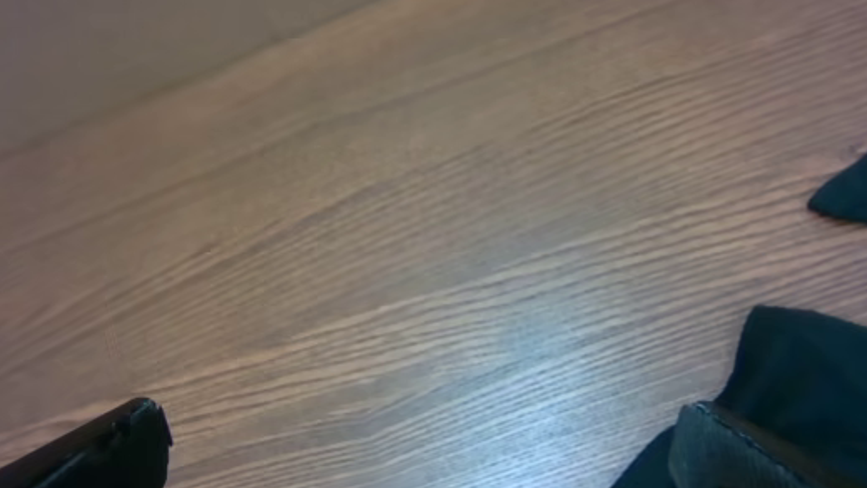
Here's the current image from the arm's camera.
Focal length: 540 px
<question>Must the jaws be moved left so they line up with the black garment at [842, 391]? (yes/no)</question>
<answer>no</answer>
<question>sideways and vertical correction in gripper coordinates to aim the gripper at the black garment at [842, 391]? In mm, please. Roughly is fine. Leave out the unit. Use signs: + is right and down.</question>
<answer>(242, 142)</answer>
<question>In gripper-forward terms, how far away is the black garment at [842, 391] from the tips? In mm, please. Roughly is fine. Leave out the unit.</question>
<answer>172</answer>
